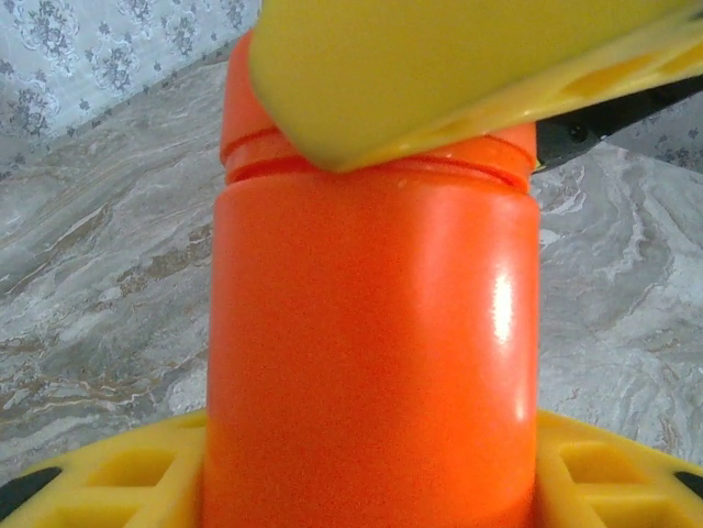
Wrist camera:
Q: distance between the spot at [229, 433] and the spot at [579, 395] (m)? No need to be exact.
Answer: 0.34
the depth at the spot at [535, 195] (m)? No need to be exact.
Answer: 0.48
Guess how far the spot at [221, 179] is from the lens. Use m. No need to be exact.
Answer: 0.45
